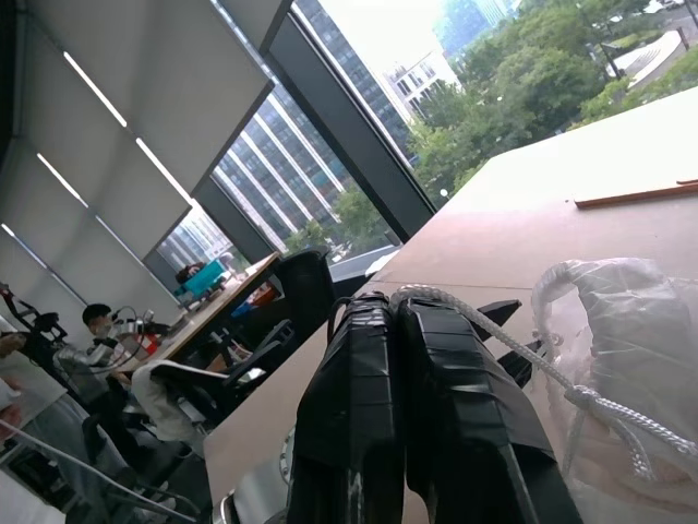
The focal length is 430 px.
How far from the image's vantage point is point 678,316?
0.241 metres

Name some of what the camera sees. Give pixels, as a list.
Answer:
- cord (512,347)

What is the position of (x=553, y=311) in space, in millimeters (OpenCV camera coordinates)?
(152, 35, 311)

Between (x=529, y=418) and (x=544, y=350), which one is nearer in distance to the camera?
(x=529, y=418)

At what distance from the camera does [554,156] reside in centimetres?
70.6

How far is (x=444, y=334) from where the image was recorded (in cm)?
7.2

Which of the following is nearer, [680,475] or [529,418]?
[529,418]

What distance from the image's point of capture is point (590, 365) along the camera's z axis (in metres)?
0.255

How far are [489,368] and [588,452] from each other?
20.4 centimetres

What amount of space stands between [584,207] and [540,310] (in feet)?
0.815

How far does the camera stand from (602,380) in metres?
0.244

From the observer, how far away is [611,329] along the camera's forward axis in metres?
0.263

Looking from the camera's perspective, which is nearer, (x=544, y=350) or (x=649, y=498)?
(x=649, y=498)

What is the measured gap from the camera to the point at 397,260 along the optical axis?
78.7 centimetres

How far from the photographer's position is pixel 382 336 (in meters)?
0.073

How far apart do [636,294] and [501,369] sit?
259 millimetres

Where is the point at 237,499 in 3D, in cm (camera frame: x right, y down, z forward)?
(-10.3, 22.8, 41.2)

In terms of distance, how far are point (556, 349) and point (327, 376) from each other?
0.848 ft
